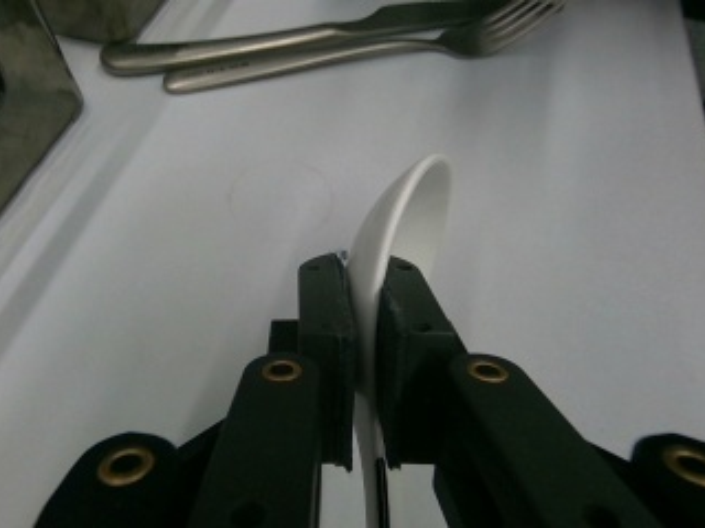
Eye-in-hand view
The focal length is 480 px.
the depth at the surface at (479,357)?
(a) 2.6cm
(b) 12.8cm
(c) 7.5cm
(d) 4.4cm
c
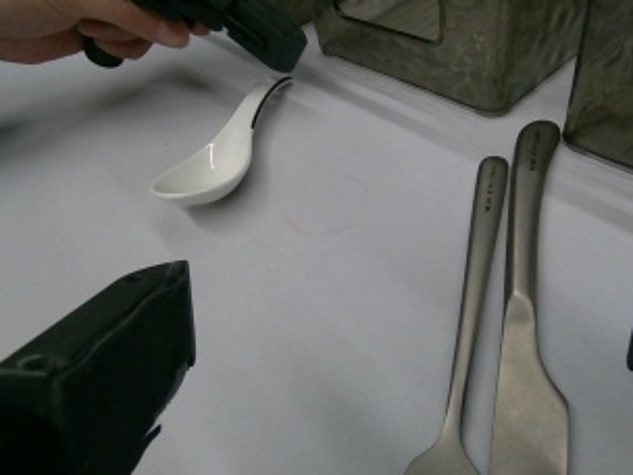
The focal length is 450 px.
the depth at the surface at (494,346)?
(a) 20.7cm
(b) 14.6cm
b
